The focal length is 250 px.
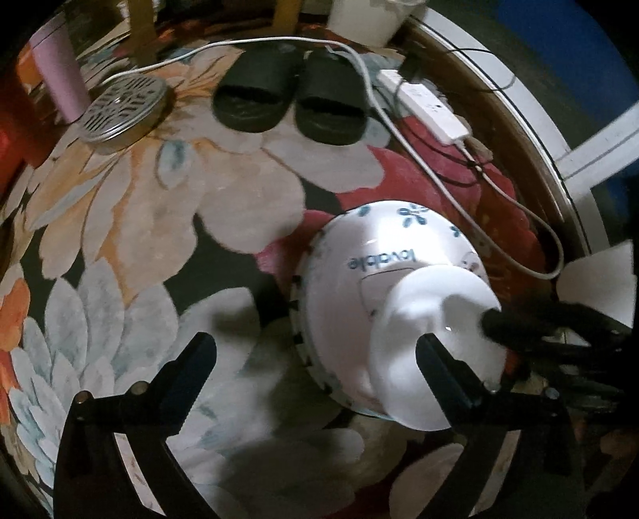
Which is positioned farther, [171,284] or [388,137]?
[388,137]

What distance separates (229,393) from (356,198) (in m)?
0.231

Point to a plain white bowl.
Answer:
[406, 363]

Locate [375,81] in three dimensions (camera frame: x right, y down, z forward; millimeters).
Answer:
(100, -328, 338)

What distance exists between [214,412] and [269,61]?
38.7 centimetres

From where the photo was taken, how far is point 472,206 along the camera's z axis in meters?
0.312

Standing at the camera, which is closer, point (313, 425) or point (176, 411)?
point (176, 411)

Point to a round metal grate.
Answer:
(120, 108)

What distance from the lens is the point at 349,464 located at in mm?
182

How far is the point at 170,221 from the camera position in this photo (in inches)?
8.04

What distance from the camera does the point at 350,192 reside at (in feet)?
0.852

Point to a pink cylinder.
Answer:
(60, 76)

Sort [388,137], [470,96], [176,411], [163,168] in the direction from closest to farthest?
[176,411] < [163,168] < [388,137] < [470,96]

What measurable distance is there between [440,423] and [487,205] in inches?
13.80

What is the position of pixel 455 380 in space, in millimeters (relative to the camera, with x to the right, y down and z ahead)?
(49, 41, 72)

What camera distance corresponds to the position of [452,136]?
1.020 feet

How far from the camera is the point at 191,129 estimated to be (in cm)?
23.4

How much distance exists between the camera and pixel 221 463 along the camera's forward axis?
158 mm

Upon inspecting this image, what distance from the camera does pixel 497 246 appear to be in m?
0.254

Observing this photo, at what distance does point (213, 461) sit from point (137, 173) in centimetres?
30.5
